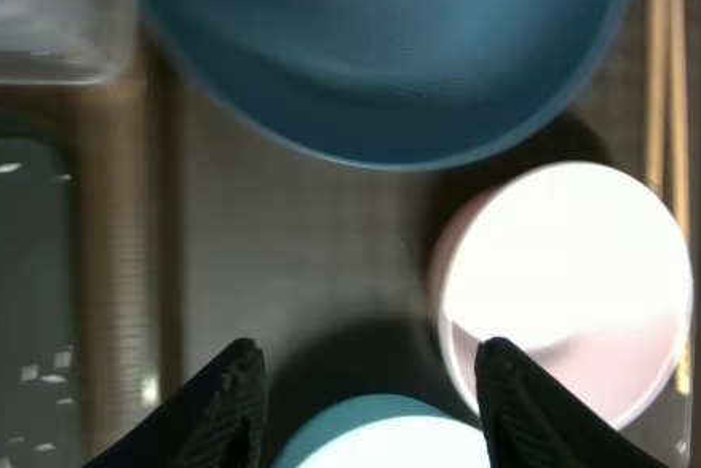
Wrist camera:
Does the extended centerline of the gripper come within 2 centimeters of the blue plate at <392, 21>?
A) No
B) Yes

A

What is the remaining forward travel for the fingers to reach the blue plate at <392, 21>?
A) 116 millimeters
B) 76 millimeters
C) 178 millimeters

C

